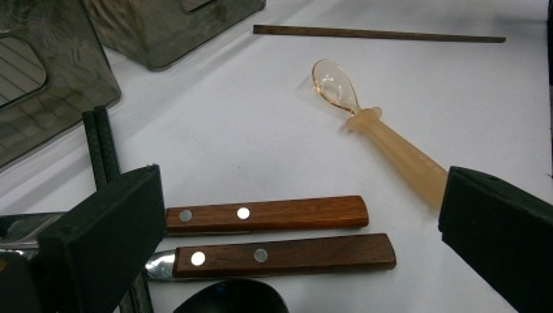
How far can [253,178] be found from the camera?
0.161 m

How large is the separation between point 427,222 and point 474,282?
33mm

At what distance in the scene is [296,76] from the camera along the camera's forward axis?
0.224 m

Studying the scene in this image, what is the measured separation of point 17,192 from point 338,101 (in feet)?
0.643

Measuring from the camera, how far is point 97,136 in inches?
6.04

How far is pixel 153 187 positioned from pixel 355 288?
10.0cm

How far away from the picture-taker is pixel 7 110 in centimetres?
13.9

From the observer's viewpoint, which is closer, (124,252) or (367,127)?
(124,252)

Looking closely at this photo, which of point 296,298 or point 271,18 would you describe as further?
point 271,18

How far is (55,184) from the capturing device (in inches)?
5.84

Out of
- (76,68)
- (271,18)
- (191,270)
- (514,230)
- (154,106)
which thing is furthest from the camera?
(271,18)

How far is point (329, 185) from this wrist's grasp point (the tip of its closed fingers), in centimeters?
5.3

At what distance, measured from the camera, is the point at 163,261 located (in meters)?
0.120

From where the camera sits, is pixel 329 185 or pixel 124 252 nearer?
pixel 124 252

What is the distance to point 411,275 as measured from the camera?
0.434 ft

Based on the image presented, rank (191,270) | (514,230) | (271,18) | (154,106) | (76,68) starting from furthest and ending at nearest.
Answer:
(271,18)
(154,106)
(76,68)
(191,270)
(514,230)

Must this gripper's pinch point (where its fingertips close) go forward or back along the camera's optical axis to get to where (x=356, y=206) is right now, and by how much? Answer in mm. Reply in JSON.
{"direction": "forward", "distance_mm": 28}

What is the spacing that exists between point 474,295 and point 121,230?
0.149 m

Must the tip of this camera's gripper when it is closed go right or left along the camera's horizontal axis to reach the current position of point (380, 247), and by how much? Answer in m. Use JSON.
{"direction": "right", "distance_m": 0.038}

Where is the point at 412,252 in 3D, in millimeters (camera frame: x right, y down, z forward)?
(68, 48, 140)

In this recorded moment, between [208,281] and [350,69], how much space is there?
0.631ft

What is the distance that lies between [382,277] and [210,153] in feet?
0.370

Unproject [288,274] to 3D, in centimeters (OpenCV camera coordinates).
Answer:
(0.6, 5.4, 12.9)

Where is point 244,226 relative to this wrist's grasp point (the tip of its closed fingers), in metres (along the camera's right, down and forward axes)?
(-0.025, 0.025, 0.019)

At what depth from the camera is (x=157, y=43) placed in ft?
0.652

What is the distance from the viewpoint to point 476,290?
5.14 inches

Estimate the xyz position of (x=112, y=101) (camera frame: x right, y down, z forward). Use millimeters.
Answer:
(-108, -37, 187)
